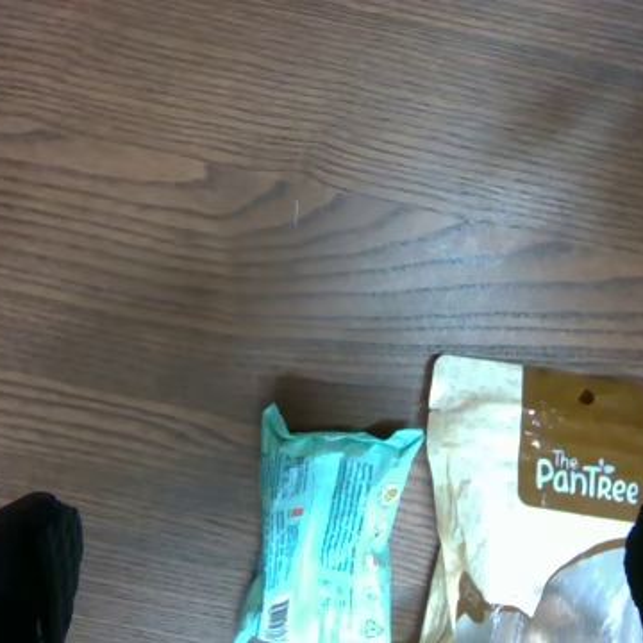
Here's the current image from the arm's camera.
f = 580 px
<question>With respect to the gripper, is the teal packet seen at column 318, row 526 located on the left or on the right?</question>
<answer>left</answer>
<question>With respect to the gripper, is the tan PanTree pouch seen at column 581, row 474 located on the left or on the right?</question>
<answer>right</answer>
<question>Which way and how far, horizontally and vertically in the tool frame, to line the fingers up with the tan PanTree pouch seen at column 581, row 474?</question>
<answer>11.0 centimetres right, then 11.1 centimetres down</answer>
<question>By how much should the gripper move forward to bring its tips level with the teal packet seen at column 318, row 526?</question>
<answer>about 13.3 centimetres</answer>
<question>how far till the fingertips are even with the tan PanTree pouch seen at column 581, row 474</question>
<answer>about 14.2 centimetres</answer>
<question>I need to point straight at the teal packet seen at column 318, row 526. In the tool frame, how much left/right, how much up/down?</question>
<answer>1.4 centimetres left, then 13.5 centimetres down</answer>
